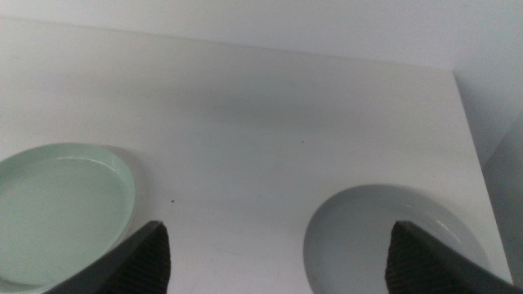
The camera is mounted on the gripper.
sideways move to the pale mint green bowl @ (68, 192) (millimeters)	left 233
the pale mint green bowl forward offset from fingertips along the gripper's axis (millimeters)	287
